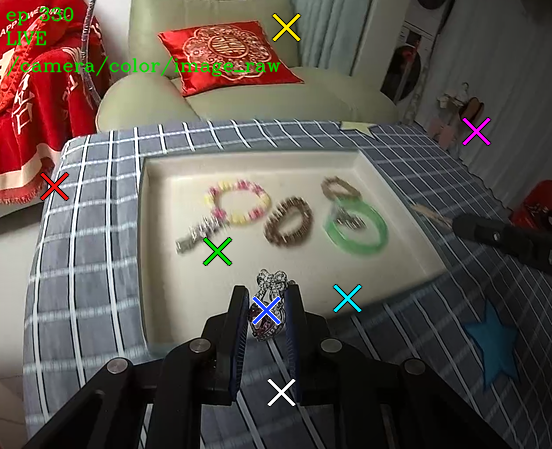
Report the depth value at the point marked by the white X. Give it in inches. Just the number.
6.8
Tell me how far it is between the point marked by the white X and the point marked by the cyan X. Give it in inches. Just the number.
4.1
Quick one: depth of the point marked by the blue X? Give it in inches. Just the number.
5.0
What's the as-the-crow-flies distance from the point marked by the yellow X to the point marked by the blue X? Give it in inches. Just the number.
52.7
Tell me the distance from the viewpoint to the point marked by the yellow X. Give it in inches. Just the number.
41.1
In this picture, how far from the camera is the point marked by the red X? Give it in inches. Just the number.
9.9
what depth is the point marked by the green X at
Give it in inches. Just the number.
9.5
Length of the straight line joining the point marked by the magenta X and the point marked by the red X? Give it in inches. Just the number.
100.6
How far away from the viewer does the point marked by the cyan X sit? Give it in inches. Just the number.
9.3
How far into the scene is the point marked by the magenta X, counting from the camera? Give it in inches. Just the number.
67.7
